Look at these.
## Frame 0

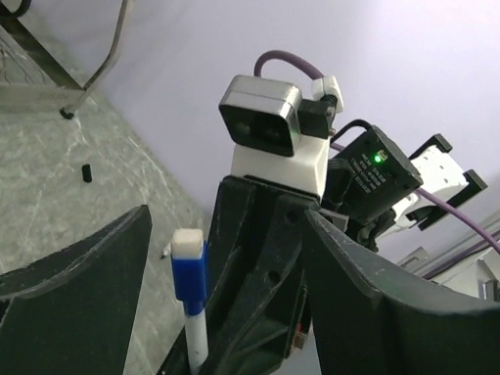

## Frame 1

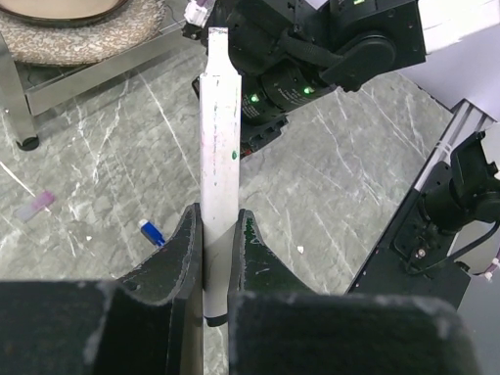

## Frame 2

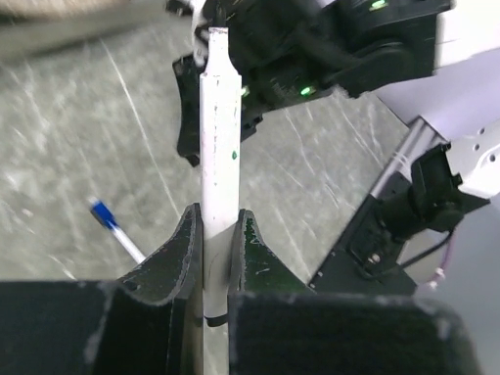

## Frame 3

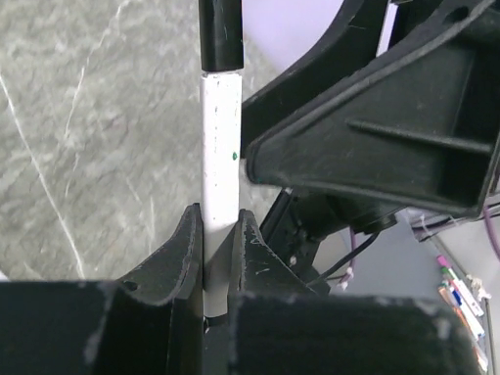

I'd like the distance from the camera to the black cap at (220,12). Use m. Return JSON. {"value_m": 0.096}
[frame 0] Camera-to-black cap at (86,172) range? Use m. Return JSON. {"value_m": 0.579}
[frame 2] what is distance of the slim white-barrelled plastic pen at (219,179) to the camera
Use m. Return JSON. {"value_m": 0.117}
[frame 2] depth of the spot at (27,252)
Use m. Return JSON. {"value_m": 0.337}
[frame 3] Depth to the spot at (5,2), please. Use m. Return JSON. {"value_m": 0.357}
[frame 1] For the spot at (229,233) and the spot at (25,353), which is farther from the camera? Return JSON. {"value": "spot at (229,233)"}
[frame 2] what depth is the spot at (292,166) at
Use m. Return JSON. {"value_m": 0.535}
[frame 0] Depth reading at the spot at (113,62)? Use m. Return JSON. {"value_m": 0.600}
